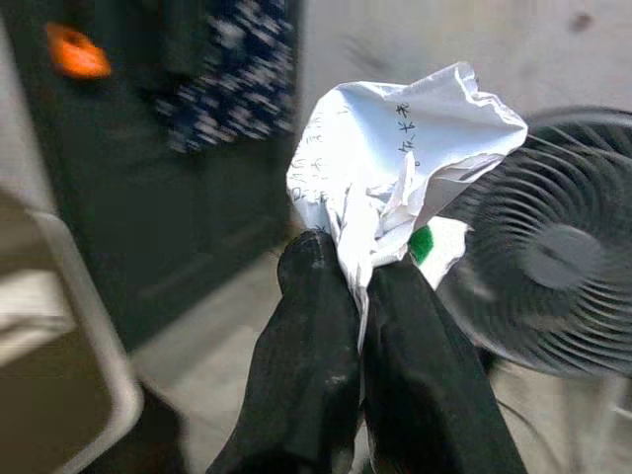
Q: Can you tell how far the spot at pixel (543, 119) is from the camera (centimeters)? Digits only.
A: 36.2
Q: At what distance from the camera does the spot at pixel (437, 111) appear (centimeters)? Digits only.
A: 9.4
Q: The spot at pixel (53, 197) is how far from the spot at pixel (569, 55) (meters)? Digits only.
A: 1.188
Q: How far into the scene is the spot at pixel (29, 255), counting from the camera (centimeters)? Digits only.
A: 29.4
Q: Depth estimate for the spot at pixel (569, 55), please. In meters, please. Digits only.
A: 0.932
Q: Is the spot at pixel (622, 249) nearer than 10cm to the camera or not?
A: no
